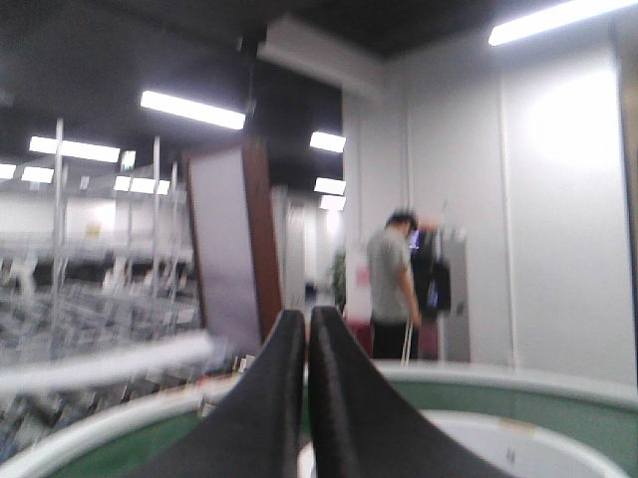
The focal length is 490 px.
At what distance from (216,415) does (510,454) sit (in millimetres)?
1213

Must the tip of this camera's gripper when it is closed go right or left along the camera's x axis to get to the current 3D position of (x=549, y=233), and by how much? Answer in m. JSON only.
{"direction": "right", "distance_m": 1.687}

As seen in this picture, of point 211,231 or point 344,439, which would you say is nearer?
point 344,439

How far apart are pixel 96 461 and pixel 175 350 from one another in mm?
794

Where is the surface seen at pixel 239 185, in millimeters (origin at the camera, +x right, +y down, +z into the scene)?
(-270, -139, 2070)

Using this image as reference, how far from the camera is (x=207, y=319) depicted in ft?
7.497

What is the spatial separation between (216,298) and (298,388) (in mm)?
2211

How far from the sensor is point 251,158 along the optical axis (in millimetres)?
2058

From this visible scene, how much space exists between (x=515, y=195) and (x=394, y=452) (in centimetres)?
383.3

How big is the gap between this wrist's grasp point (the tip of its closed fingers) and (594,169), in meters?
3.670

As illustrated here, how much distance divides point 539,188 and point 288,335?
375.5cm

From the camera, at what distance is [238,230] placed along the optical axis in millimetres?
2089

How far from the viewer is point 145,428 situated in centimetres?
120.7

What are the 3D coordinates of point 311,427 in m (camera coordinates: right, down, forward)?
(0.002, 0.045, 0.107)

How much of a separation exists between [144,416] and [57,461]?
0.270 metres

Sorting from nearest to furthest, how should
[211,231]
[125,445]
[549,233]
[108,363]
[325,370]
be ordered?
[325,370] < [125,445] < [108,363] < [211,231] < [549,233]

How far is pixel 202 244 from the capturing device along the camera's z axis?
89.93 inches

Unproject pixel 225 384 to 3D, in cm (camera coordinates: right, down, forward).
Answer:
(-23.1, 49.4, 146.7)

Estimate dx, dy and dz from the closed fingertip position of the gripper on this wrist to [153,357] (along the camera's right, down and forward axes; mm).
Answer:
(-542, 468, 1661)

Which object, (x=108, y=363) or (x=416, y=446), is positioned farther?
(x=108, y=363)

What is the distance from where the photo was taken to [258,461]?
6.0cm

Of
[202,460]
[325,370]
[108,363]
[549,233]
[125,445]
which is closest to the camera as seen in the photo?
[202,460]

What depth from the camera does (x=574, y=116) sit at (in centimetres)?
335.6

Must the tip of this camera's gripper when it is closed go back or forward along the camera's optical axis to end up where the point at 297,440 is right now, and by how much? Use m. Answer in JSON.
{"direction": "back", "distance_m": 0.051}

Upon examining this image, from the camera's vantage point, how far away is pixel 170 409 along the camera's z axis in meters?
1.314

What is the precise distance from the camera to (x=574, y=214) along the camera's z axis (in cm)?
329.2

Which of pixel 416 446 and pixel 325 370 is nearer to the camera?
pixel 416 446
